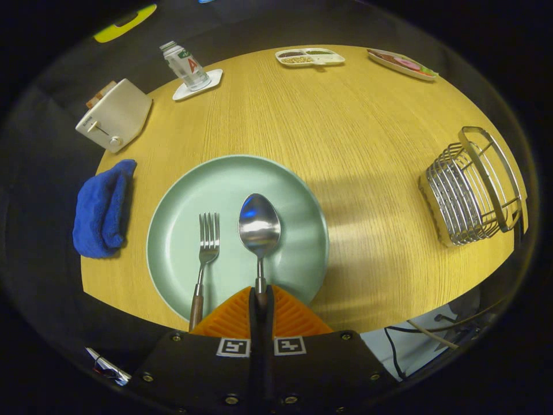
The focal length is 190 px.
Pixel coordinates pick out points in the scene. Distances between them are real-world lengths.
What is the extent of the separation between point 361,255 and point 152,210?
0.907 feet

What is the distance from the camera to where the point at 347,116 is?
217mm

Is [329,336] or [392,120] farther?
[392,120]

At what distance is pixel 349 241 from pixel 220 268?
13.0 cm

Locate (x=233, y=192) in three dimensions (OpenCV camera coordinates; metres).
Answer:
(-0.047, -0.019, 0.202)

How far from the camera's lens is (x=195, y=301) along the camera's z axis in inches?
5.76

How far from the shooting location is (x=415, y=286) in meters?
0.13

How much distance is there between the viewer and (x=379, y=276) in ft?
0.47

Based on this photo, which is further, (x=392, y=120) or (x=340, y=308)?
(x=392, y=120)

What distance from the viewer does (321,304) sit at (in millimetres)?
147

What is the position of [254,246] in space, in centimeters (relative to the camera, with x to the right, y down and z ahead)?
(-1.8, 3.6, 15.1)

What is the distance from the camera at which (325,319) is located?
140 mm

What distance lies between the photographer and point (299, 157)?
0.21 metres

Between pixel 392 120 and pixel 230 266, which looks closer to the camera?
pixel 230 266

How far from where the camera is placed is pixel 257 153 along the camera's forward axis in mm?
228

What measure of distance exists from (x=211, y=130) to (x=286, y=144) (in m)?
0.14

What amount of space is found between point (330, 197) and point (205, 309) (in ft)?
0.61

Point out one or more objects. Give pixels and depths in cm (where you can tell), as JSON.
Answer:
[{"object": "spoon", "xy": [258, 230], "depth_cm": 15.2}, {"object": "table", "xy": [350, 127], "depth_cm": 20.8}, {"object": "plate", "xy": [177, 242], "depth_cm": 19.6}, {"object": "fork", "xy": [205, 253], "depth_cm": 18.1}, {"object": "holder", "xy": [471, 187]}]
